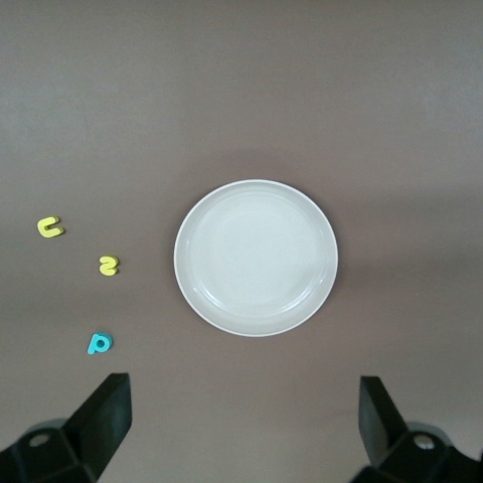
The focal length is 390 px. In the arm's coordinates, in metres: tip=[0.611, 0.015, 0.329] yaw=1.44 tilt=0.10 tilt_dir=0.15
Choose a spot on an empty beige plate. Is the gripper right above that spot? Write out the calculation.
Empty beige plate: at (257, 257)
Spot straight below the gripper: (255, 234)
Offset right in the picture ≈ 0.003 m
Offset up in the picture ≈ -0.029 m
Picture right, in the arm's axes = (cos(yaw), sin(yaw)) = (cos(1.44), sin(1.44)) = (0.130, 0.991)
Picture up, in the arm's axes = (-sin(yaw), cos(yaw)) = (-0.991, 0.130)
Move = offset right * picture right + offset up * picture up = 0.003 * (0.130, 0.991) + (-0.029) * (-0.991, 0.130) = (0.029, -0.001) m
Goal = tip + move = (0.611, 0.015) + (0.029, -0.001) = (0.640, 0.014) m
Distance to move = sqrt(0.029^2 + (-0.001)^2) = 0.029 m
Lined up (within 0.02 m)? 0.029 >= 0.02, so no
